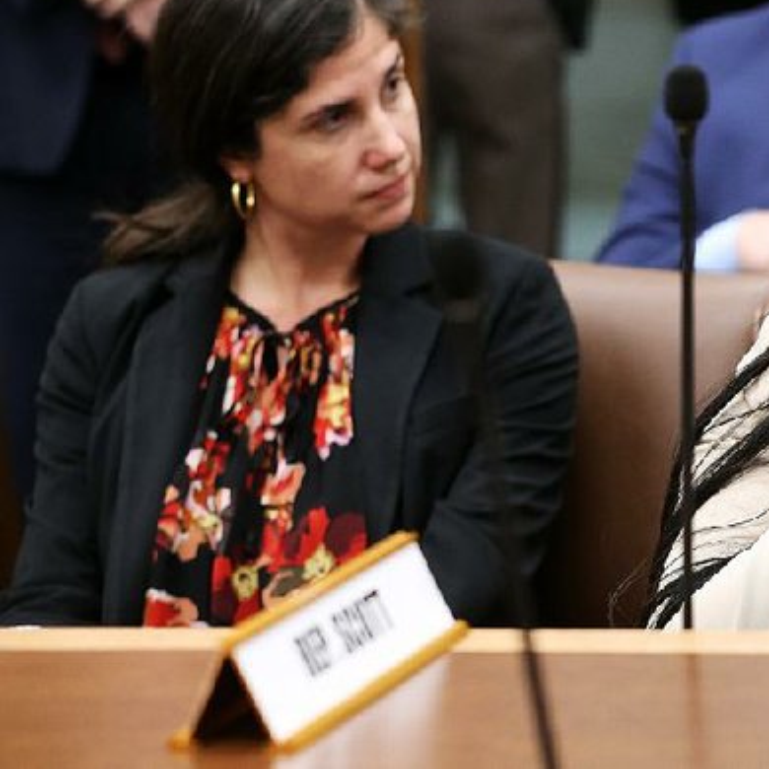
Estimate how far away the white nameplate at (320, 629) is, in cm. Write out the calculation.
Opposite edges: (175, 744), (439, 586)
Physical span ≈ 18.8 cm
Apparent span = √((439 - 175)² + (744 - 586)²) = 308 px
Focal length ≈ 4730 px
Depth = focal length × physical span / apparent span = 4730 × 18.8 / 308 = 288.7 cm
